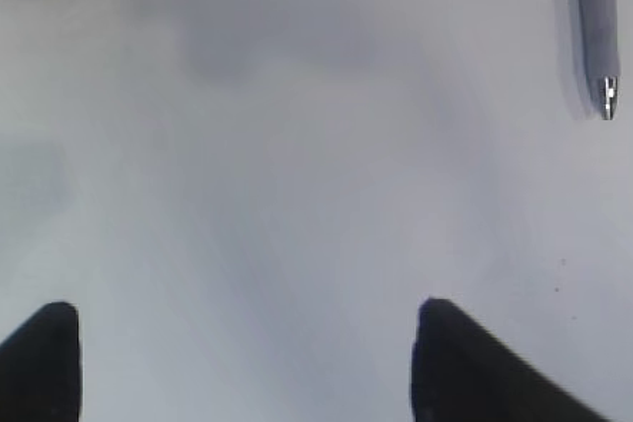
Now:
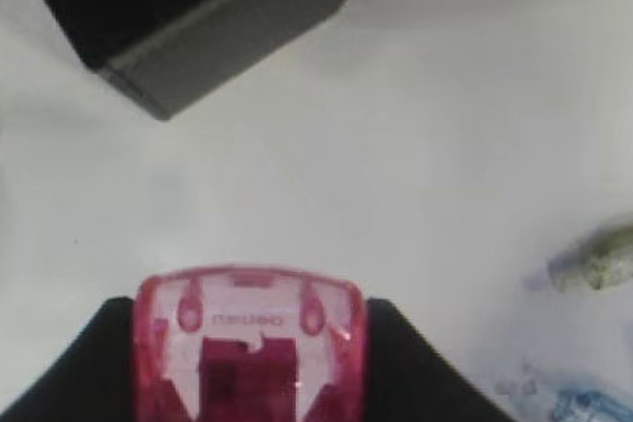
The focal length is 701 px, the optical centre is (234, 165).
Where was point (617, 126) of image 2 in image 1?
out of view
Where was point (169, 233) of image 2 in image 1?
out of view
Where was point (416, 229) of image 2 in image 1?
out of view
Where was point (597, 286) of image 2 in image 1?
out of view
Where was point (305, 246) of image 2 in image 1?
out of view
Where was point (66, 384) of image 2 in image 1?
on the gripper
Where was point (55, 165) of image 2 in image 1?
out of view
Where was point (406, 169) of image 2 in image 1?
out of view
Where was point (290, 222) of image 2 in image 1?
out of view
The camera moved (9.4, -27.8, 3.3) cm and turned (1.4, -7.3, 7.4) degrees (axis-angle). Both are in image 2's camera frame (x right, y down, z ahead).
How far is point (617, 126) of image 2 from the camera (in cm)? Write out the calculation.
Match in image 1: out of view, so can't triangulate
Depth by eye: about 23.1 cm
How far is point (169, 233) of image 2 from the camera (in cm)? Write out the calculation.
Match in image 1: out of view, so can't triangulate
Depth by eye: about 23.4 cm
